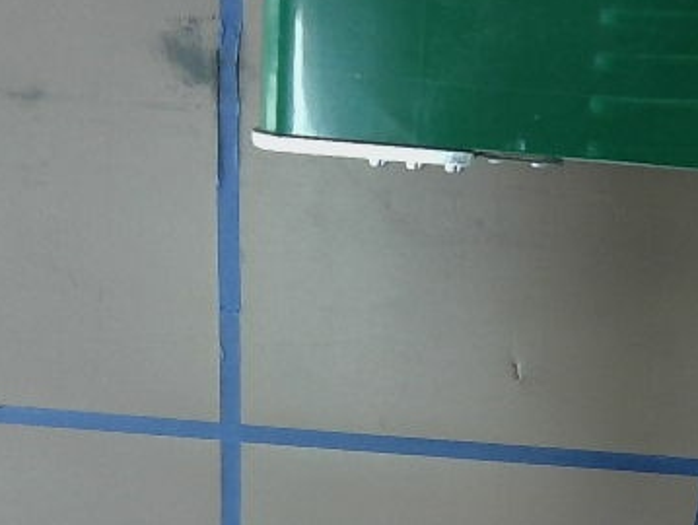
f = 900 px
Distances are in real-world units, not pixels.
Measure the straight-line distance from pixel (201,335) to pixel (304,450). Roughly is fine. ~8 cm
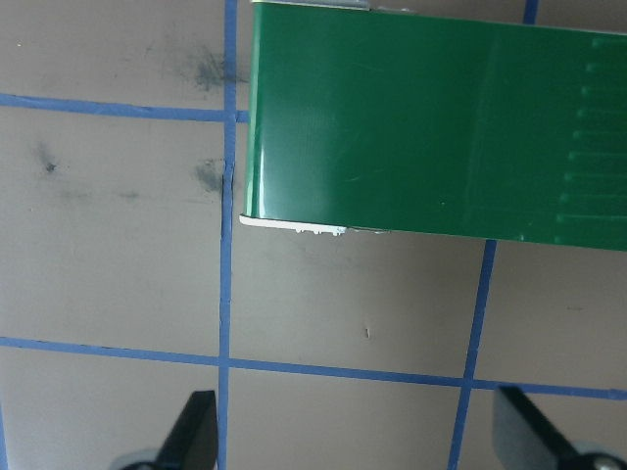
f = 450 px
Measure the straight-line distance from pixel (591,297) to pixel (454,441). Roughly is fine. ~20 cm
